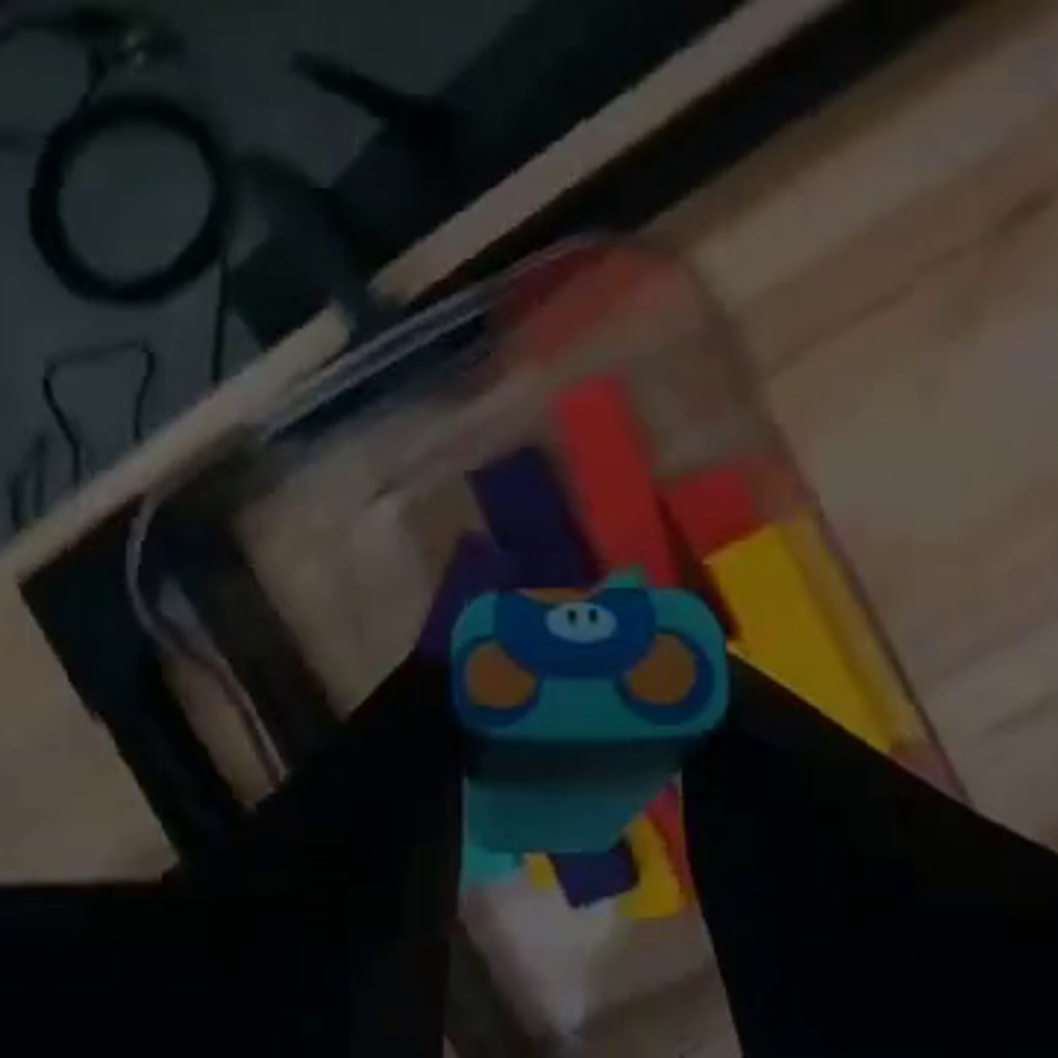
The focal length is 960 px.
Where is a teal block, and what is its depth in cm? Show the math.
Location: (586, 683)
Edge pixels: (468, 729), (725, 699)
Apparent size = √((725 − 468)² + (729 − 699)²) = 259 px
Actual size ≈ 2.3 cm
Depth = focal length × actual size ÷ apparent size = 960 × 2.3 ÷ 259 = 8.5 cm
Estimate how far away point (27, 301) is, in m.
1.359
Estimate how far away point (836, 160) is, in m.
0.308
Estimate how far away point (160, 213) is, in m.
1.301
